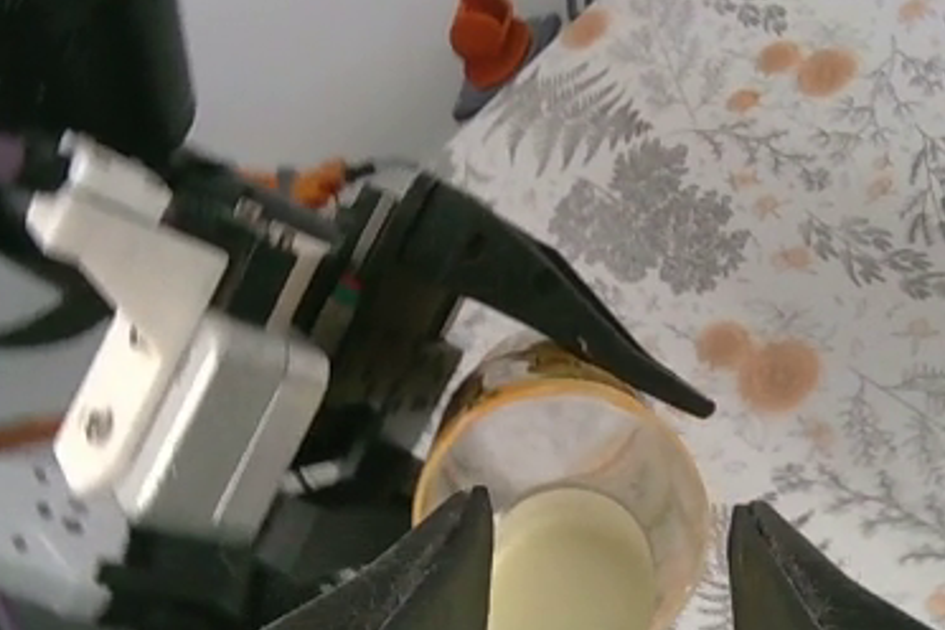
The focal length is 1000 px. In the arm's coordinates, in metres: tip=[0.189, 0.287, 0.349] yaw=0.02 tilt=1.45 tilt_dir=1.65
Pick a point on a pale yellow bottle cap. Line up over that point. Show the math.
Pale yellow bottle cap: pixel (572, 570)
Going straight down, the gripper lands at: (664, 566)
Gap right in the picture ≈ -0.014 m
Gap up in the picture ≈ -0.001 m
Picture right, in the arm's axes = (cos(yaw), sin(yaw)) = (cos(0.02), sin(0.02)) = (1.000, 0.020)
Picture up, in the arm's axes = (-sin(yaw), cos(yaw)) = (-0.020, 1.000)
Move = gap right × picture right + gap up × picture up = -0.014 × (1.000, 0.020) + (-0.001) × (-0.020, 1.000) = (-0.014, -0.001) m
Goal = tip + move = (0.189, 0.287) + (-0.014, -0.001) = (0.175, 0.286) m
Distance to move = √((-0.014)² + (-0.001)²) = 0.014 m
Lined up to begin with (within 0.02 m)? 0.014 < 0.02, so yes
